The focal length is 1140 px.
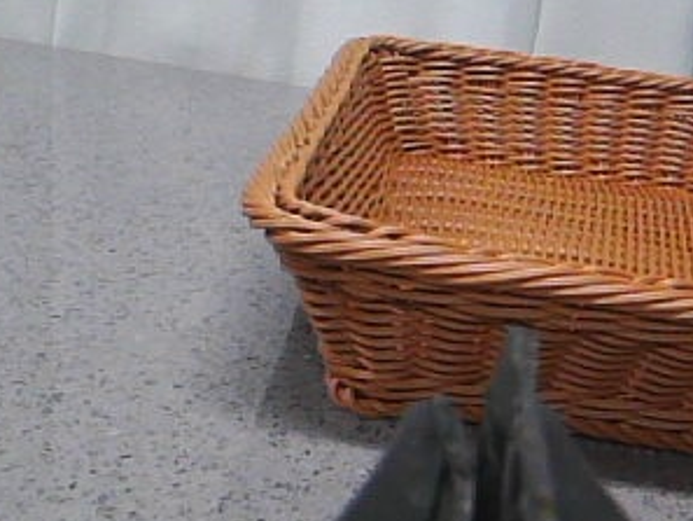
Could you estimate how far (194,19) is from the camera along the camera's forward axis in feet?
2.566

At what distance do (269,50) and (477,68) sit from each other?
0.217 metres

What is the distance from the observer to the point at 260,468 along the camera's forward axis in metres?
0.327

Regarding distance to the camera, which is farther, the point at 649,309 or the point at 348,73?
the point at 348,73

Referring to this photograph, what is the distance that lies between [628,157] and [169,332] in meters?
0.309

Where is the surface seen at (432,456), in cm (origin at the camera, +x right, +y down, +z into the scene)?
(0.8, 1.8, 10.4)

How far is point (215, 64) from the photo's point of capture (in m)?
0.792

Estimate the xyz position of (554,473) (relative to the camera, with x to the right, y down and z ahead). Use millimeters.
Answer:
(18, 18, 97)

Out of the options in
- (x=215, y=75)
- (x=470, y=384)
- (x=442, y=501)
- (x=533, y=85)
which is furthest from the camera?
(x=215, y=75)

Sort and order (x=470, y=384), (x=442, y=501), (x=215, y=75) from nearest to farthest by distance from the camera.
(x=442, y=501) → (x=470, y=384) → (x=215, y=75)

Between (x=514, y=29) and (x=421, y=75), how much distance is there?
0.573ft

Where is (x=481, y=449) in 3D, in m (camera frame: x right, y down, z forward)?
(0.014, 0.019, 0.115)

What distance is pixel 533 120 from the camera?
61.1 centimetres

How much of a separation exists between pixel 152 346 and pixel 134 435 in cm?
5.8

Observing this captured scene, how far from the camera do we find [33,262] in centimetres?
44.8

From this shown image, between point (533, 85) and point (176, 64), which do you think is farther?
point (176, 64)

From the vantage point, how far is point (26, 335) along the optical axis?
39.0 centimetres

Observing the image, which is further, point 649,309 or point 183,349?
point 183,349

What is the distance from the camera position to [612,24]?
752mm

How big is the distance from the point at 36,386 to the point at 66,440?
34mm

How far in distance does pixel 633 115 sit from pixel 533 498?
1.783ft

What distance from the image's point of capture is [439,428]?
11.0cm

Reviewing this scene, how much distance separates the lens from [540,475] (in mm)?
96
